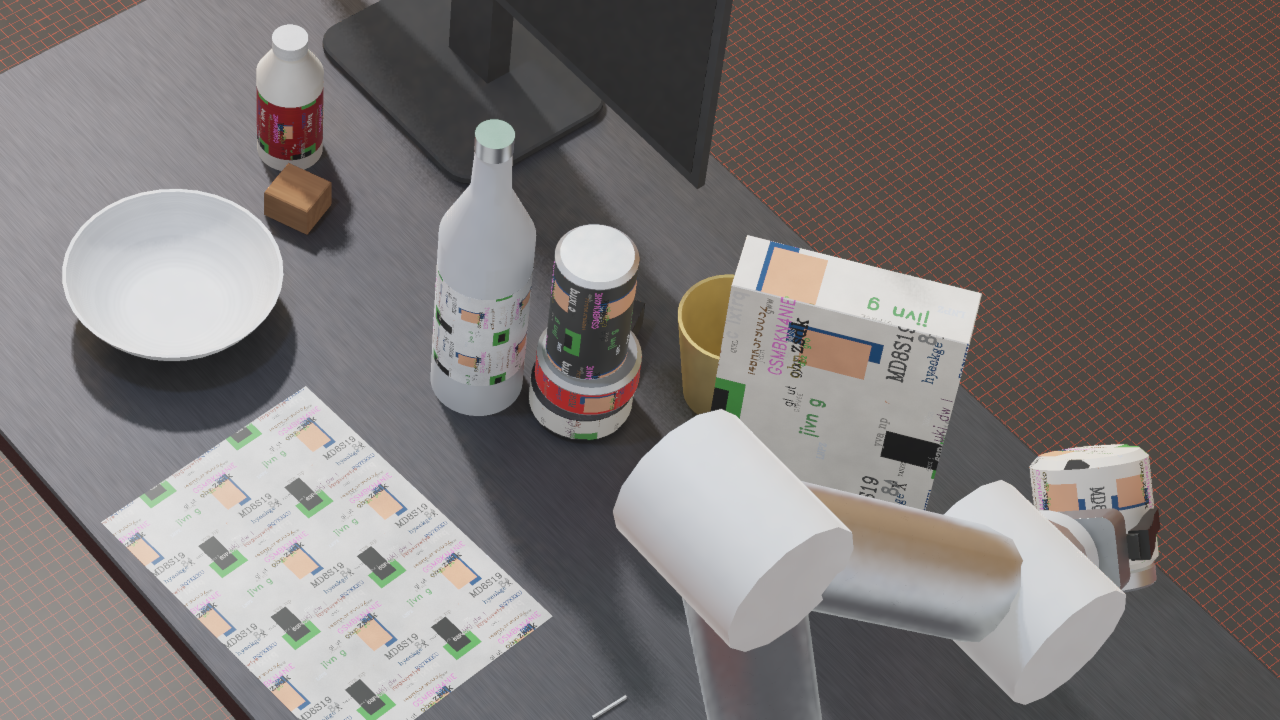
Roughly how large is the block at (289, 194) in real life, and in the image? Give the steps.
True size ≈ 5.0 cm
Edges: (270, 185), (325, 211)
Size in the image = sqrt((325 - 270)^2 + (211 - 185)^2) = 61 px
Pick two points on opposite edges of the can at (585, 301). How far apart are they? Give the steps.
True size ≈ 6.5 cm
Edges: (550, 297), (632, 307)
Size in the image = sqrt((632 - 550)^2 + (307 - 297)^2) = 83 px
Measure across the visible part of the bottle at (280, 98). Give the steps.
True size ≈ 5.6 cm
Edges: (256, 98), (323, 98)
Size in the image = 323 - 256 = 67 px
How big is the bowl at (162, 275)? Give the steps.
True size ≈ 17.9 cm
Edges: (62, 275), (282, 275)
Size in the image = 282 - 62 = 220 px
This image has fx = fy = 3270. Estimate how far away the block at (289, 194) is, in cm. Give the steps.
Distance = focal length * true size / size in the image = 3270 * 5.0 / 61 = 268.0 cm
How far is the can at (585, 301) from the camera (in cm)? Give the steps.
Distance = focal length * true size / size in the image = 3270 * 6.5 / 83 = 256.1 cm
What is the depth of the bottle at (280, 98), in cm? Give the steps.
Distance = focal length * true size / size in the image = 3270 * 5.6 / 67 = 273.3 cm
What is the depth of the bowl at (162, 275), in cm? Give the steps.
Distance = focal length * true size / size in the image = 3270 * 17.9 / 220 = 266.1 cm
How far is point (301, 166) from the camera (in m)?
2.813
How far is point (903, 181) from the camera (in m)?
3.760
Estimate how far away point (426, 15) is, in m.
2.930
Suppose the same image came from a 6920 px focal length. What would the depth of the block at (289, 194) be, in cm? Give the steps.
Distance = focal length * true size / size in the image = 6920 * 5.0 / 61 = 567.2 cm
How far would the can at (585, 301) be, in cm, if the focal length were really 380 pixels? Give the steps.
Distance = focal length * true size / size in the image = 380 * 6.5 / 83 = 29.8 cm
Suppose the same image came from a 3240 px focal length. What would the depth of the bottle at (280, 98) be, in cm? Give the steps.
Distance = focal length * true size / size in the image = 3240 * 5.6 / 67 = 270.8 cm
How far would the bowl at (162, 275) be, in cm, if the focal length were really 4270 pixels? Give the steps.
Distance = focal length * true size / size in the image = 4270 * 17.9 / 220 = 347.4 cm
